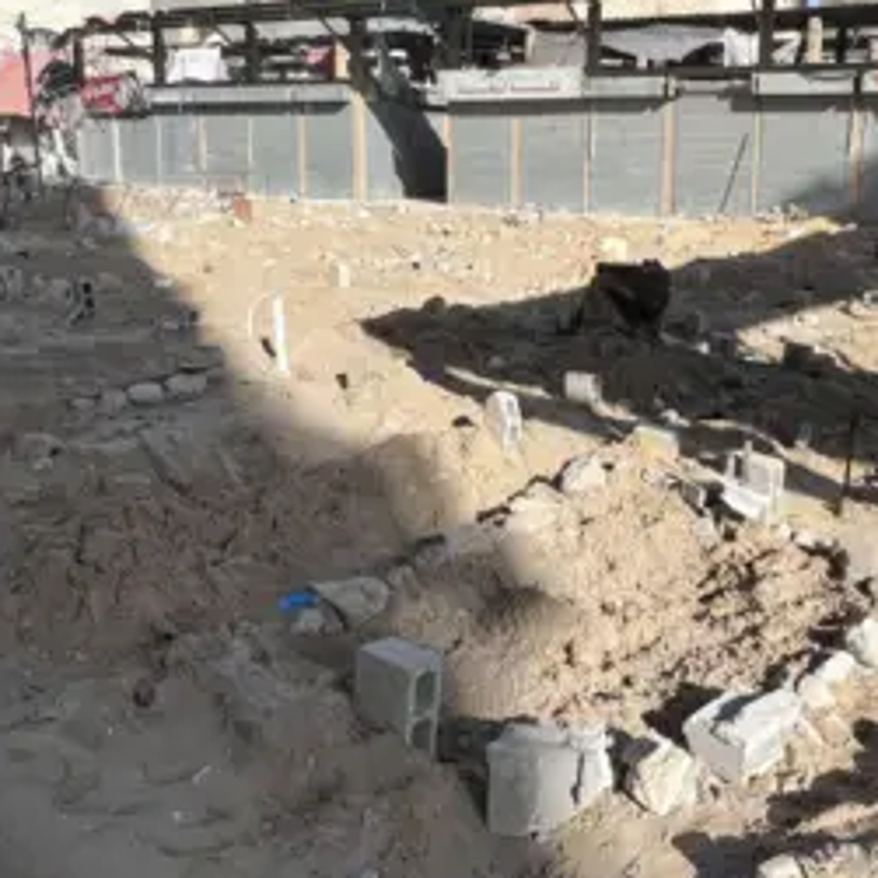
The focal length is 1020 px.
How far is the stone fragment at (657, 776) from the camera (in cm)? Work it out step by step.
Opposite edges: (660, 735), (660, 817)
True size ≈ 22.4 cm
Size in the image = 817 - 735 = 82 px
Depth = focal length * true size / size in the image = 1020 * 22.4 / 82 = 278.6 cm
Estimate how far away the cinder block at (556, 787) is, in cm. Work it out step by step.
Opposite edges: (486, 780), (612, 780)
True size ≈ 33.9 cm
Size in the image = 612 - 486 = 126 px
Depth = focal length * true size / size in the image = 1020 * 33.9 / 126 = 274.4 cm
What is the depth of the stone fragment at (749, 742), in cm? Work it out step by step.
Opposite edges: (682, 725), (801, 725)
True size ≈ 34.7 cm
Size in the image = 801 - 682 = 119 px
Depth = focal length * true size / size in the image = 1020 * 34.7 / 119 = 297.4 cm
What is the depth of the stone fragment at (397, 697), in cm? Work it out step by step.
Opposite edges: (406, 639), (406, 745)
True size ≈ 31.9 cm
Size in the image = 745 - 639 = 106 px
Depth = focal length * true size / size in the image = 1020 * 31.9 / 106 = 307.0 cm
